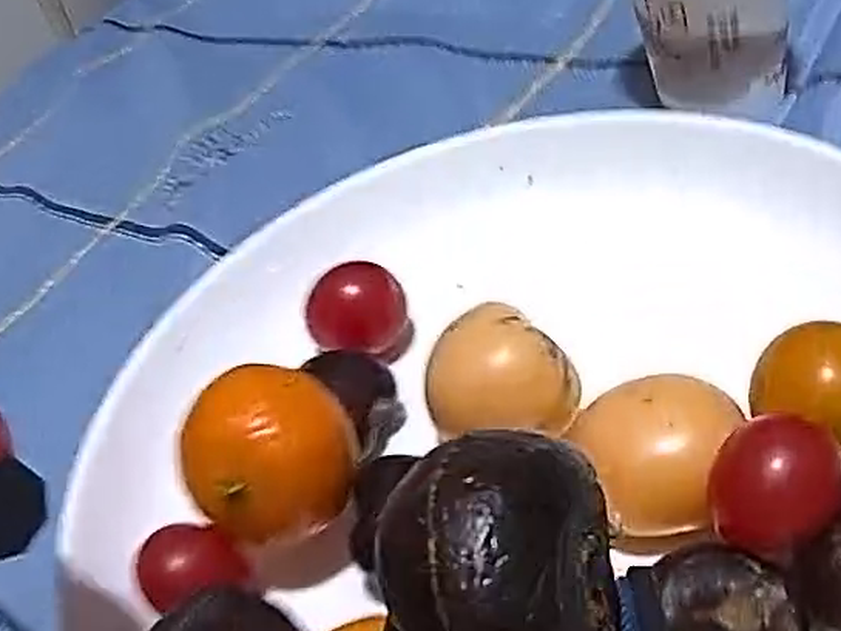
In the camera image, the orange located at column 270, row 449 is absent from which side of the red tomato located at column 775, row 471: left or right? right
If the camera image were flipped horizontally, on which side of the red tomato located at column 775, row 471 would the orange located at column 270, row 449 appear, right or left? right
